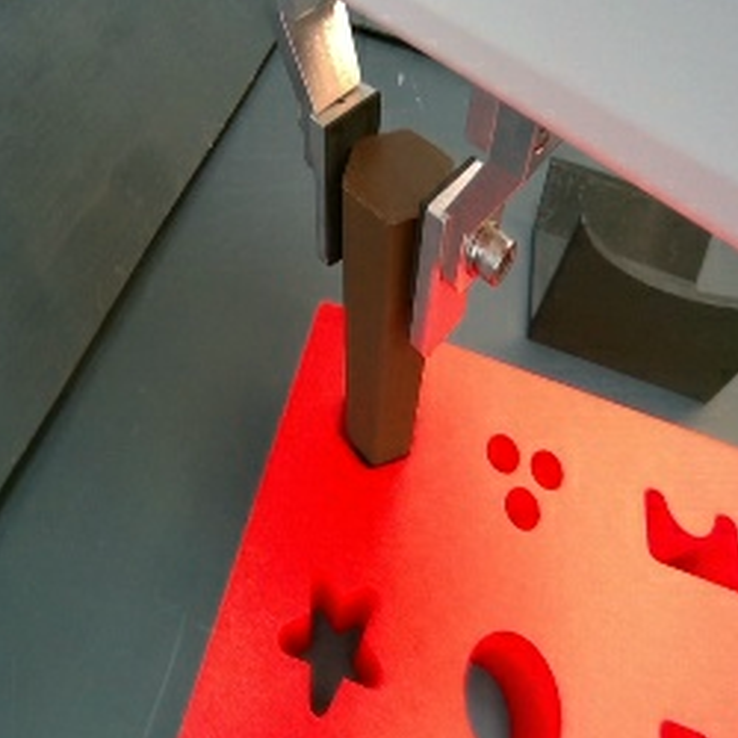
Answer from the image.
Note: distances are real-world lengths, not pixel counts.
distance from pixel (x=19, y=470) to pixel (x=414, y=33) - 252 mm
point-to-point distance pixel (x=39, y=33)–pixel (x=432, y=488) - 283 mm
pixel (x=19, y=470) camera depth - 229 mm
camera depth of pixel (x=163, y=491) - 234 mm
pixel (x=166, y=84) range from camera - 320 mm
